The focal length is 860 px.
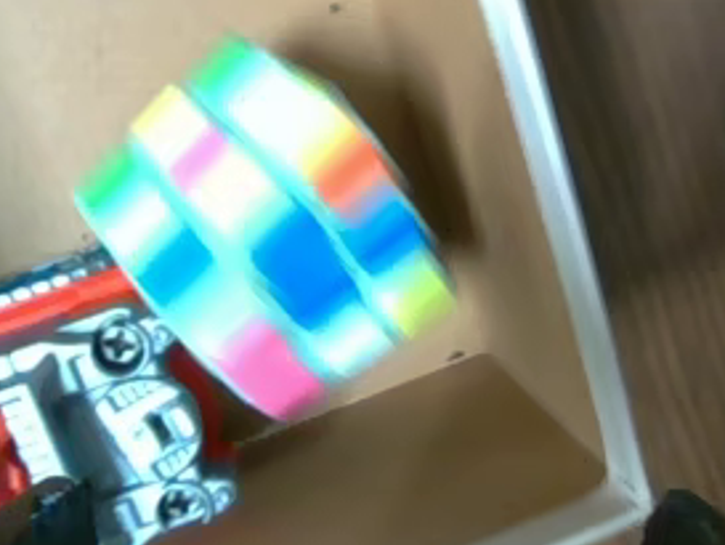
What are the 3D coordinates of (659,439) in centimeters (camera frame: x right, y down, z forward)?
(9.9, 5.5, 28.8)

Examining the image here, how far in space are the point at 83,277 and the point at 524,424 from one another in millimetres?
109

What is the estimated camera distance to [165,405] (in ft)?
0.657

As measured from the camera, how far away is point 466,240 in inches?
9.07

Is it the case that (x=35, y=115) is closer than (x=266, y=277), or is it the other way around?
(x=266, y=277)

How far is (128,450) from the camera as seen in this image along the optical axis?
200 mm

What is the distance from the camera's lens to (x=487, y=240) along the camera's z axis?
8.31 inches

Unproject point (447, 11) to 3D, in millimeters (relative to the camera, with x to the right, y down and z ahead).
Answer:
(18, -54, 178)

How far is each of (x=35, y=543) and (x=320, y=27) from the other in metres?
0.181

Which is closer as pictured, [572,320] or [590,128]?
[572,320]

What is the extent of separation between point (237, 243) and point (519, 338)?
7.6 cm

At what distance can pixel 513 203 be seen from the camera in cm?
17.8

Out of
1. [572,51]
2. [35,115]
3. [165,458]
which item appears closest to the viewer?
[165,458]

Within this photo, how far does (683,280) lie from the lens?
277 mm

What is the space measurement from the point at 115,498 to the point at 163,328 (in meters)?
0.040

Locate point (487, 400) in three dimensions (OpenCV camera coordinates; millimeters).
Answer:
(32, 32, 219)

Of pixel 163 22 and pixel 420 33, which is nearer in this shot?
pixel 420 33

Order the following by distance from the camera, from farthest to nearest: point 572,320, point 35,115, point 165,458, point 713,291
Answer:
point 713,291 > point 35,115 > point 165,458 > point 572,320

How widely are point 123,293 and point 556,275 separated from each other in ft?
0.331

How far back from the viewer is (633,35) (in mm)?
257

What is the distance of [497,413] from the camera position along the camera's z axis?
0.210 metres

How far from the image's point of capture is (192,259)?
0.172 m
